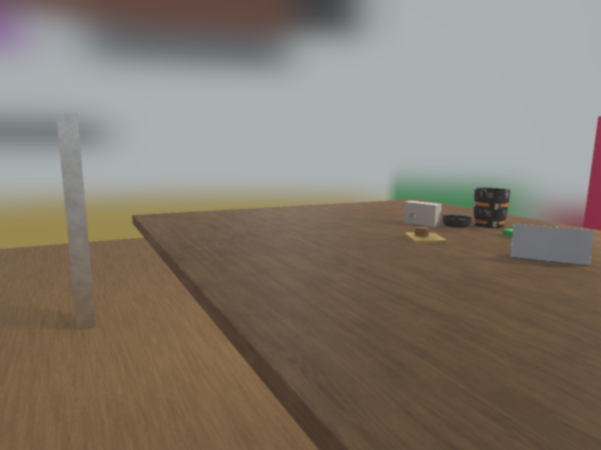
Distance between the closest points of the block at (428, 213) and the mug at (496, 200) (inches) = 3.9
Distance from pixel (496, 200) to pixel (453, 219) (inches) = 5.1
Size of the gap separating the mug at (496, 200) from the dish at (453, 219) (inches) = 0.5
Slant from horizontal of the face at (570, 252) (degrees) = 74
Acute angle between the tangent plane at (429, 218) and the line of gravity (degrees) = 0
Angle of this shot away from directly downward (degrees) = 80
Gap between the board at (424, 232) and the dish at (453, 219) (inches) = 5.7
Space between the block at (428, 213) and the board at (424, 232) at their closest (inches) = 5.3
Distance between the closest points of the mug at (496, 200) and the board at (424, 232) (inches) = 8.6
